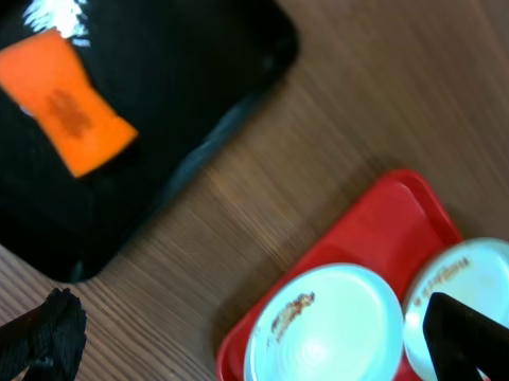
* **gripper aim correction toward the sponge near (60, 101):** Left: 13cm, up: 2cm
* **the sponge near (60, 101) forward distance from tips along the tool axis:** 17cm
